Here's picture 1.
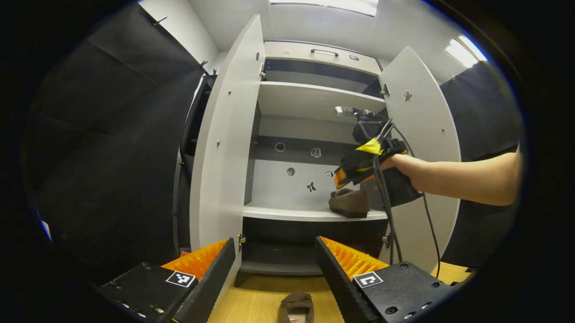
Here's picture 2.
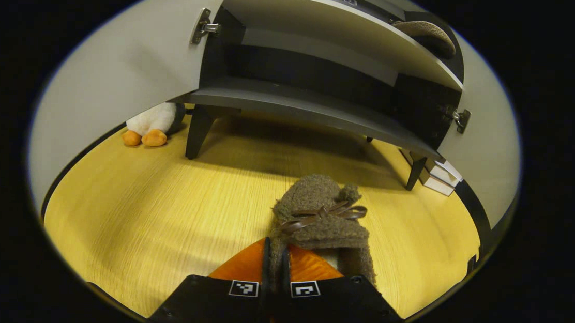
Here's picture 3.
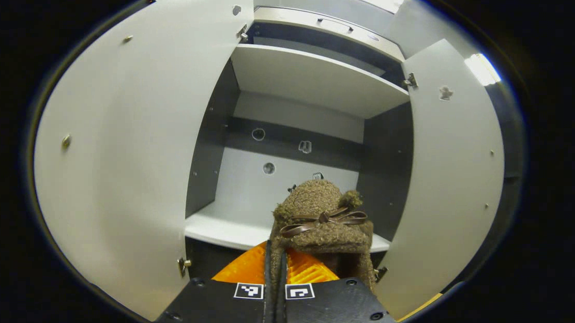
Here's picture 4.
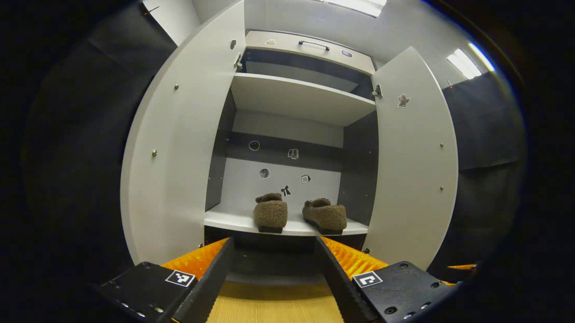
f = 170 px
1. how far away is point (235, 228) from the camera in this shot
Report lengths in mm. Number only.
349
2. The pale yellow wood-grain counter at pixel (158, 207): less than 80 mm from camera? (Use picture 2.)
No.
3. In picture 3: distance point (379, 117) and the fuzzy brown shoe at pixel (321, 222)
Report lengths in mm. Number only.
536
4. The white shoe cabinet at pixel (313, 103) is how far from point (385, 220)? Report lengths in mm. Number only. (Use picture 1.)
554
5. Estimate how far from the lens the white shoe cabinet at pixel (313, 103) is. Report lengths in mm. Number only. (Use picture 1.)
615
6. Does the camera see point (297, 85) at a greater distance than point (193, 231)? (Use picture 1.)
Yes.
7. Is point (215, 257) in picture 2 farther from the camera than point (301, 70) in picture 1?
No.
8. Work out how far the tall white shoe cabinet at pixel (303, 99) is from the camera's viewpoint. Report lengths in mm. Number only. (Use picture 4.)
528
